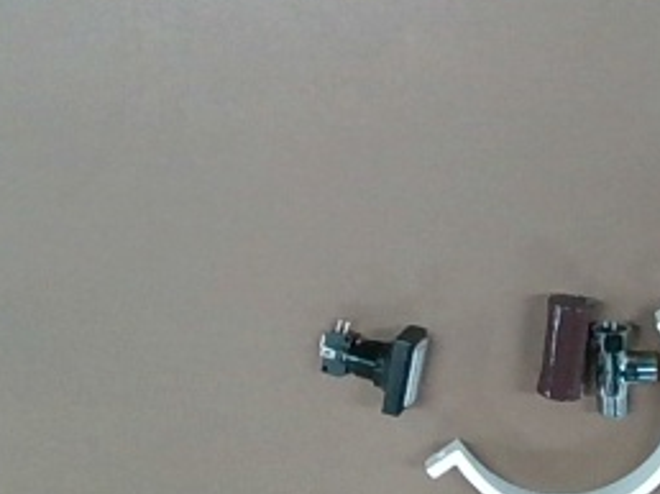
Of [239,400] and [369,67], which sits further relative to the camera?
[239,400]

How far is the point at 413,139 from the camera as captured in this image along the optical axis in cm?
61.1

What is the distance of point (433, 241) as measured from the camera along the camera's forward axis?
621 mm

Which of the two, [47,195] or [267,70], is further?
[47,195]

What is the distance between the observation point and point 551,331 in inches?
23.41

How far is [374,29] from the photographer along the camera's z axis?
1.974ft

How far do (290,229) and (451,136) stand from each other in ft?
0.389

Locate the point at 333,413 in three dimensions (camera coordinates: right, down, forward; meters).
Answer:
(0.004, 0.109, 0.659)

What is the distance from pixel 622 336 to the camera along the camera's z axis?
0.594 metres

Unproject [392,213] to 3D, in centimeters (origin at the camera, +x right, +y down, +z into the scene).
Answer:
(4.0, -2.1, 62.3)

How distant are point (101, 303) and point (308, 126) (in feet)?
0.599

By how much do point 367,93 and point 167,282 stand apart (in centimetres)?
18.0

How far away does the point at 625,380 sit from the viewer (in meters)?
0.596

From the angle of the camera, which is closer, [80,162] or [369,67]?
[369,67]

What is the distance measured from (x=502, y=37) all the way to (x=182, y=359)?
29.4 cm

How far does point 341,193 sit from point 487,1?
149 millimetres

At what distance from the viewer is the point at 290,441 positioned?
67.0 cm

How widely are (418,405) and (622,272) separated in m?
0.158

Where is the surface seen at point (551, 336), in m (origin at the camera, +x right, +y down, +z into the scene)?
(0.135, 0.055, 0.595)

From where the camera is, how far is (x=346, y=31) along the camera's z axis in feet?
1.987

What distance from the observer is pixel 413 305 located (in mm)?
633
